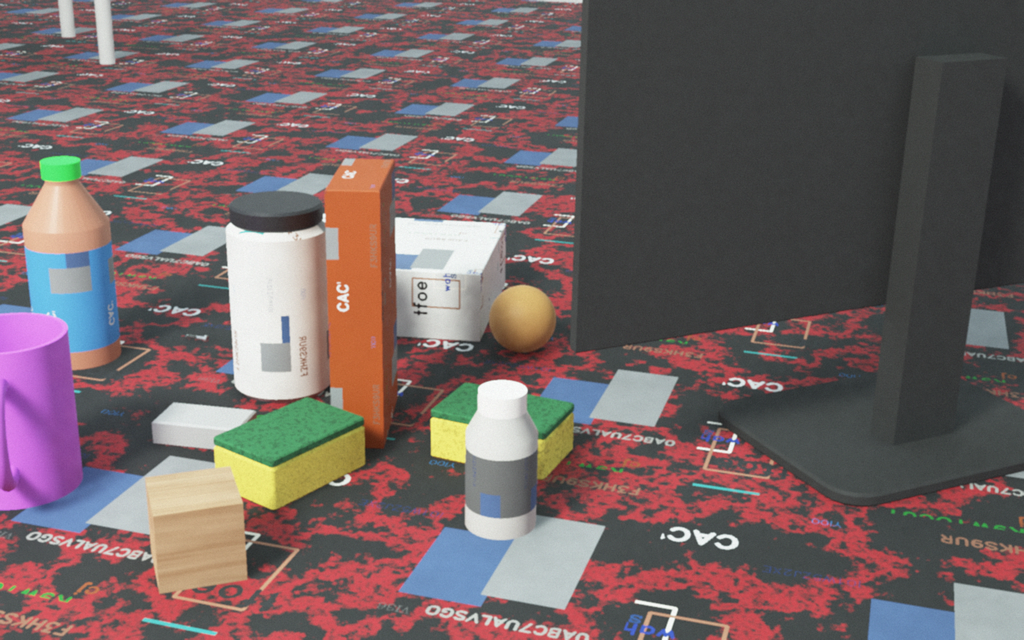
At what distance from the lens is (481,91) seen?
7.445 ft

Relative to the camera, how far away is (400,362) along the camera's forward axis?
1.09m

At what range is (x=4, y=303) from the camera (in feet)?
3.97

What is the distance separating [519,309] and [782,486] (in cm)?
28.9

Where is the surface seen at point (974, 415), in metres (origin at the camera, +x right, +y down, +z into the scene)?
(0.346, 0.072, 0.987)

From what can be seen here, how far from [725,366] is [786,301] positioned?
0.721 ft

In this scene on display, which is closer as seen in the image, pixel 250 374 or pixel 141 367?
pixel 250 374

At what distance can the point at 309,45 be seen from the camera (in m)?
2.73

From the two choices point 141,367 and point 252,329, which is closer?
point 252,329

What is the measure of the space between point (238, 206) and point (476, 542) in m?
0.33

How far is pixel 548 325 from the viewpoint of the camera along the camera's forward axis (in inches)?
43.14

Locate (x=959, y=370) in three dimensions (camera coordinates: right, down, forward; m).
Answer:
(0.319, 0.036, 0.939)

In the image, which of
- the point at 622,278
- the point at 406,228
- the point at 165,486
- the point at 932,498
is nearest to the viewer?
the point at 165,486

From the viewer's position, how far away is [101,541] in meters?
0.81

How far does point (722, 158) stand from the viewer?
0.82 meters

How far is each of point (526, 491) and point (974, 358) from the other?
49.9 centimetres

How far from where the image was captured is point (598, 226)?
0.80 metres
